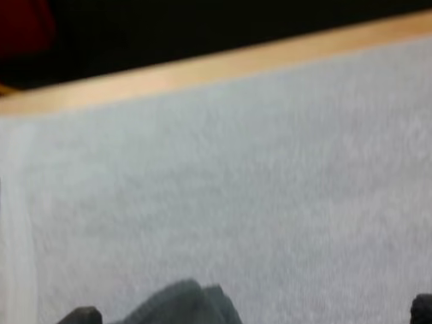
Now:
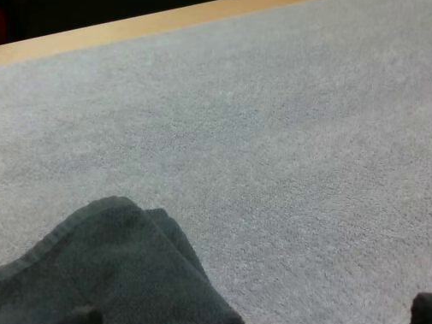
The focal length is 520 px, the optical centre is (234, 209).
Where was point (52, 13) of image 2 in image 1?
[98, 5]
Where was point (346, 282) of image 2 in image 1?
out of view
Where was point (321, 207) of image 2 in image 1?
[345, 283]
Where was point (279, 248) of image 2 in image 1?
[309, 320]
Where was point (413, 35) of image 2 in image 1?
out of view
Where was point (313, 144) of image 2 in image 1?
[341, 219]
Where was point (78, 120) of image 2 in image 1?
[142, 177]
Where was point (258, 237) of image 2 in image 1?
[293, 308]
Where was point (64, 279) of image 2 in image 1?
out of view
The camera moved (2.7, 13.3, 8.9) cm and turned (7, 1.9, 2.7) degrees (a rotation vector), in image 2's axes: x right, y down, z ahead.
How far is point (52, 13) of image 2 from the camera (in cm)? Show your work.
Same point in image 1: (98, 5)
Lens distortion: small
Corrected for the turn = (98, 5) rotated by (-7, -1.9, -2.7) degrees = (77, 80)
Parallax in y = 80 - 13 = 67 px
Pixels from centre = 80 - 209 = -129 px
Depth = (focal length * move down - pixels from centre * move ahead) / parallax = (520 * 13.3 - (-129) * 8.9) / 67 = (6916 - (-1148.1)) / 67 = 8064.1 / 67 = 120.4 cm
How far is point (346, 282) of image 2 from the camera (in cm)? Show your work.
Same point in image 1: out of view, so can't triangulate
Depth by eye ≈ 36.8 cm
